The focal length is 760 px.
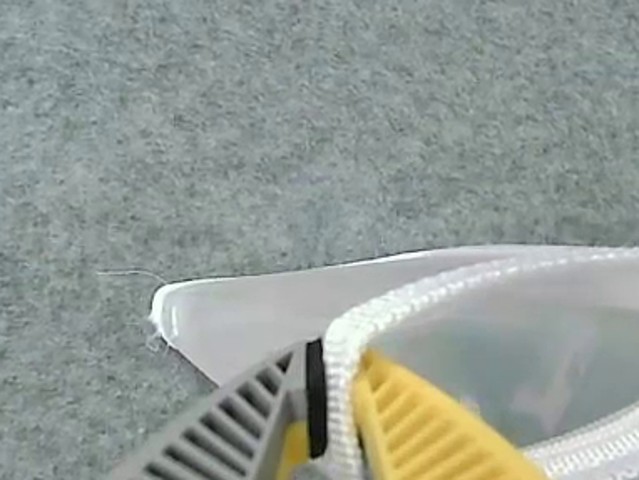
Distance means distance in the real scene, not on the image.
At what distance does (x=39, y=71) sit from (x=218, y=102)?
0.07 meters

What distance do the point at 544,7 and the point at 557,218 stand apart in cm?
12.9

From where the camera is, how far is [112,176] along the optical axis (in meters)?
0.32

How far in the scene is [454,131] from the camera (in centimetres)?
36.8

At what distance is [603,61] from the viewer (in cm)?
40.8

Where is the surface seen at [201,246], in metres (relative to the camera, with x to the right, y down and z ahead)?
(-0.048, 0.003, 0.316)

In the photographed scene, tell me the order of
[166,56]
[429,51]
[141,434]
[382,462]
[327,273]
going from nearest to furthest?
[382,462]
[141,434]
[327,273]
[166,56]
[429,51]

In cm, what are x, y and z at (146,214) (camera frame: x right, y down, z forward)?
(-7.1, -1.0, 31.6)

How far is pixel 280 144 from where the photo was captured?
1.127 ft

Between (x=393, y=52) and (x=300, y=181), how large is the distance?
0.09 m

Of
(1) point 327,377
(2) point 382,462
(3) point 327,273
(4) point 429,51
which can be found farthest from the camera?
(4) point 429,51

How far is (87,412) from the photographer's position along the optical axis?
0.926ft

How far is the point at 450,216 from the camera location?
1.143ft

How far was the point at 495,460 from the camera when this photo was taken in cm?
9.9

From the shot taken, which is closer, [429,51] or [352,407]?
[352,407]

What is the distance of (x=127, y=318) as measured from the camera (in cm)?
29.8

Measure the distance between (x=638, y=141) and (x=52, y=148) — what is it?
28.6cm

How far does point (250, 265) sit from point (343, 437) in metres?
0.20

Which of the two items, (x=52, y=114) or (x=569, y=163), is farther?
(x=569, y=163)

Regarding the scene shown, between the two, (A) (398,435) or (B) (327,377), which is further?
(B) (327,377)

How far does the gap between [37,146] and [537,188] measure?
0.23 metres

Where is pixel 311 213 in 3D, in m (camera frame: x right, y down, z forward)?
(-0.003, -0.012, 0.334)

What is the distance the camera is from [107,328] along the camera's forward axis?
0.968 feet
